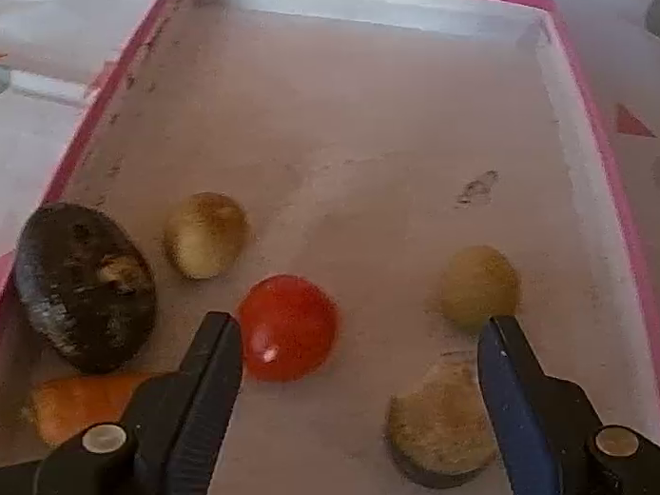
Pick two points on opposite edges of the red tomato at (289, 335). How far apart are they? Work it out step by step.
Real size ≈ 2.9 cm
Edge pixels: (280, 274), (296, 378)
Size in the image = √((296 − 280)² + (378 − 274)²) = 105 px
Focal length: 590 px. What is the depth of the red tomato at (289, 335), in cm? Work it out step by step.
Depth = focal length × real size / size in the image = 590 × 2.9 / 105 = 16.3 cm
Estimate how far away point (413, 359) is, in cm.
17.2
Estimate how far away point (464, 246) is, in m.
0.203
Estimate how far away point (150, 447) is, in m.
0.073
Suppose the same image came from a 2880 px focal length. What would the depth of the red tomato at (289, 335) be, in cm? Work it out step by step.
Depth = focal length × real size / size in the image = 2880 × 2.9 / 105 = 79.5 cm
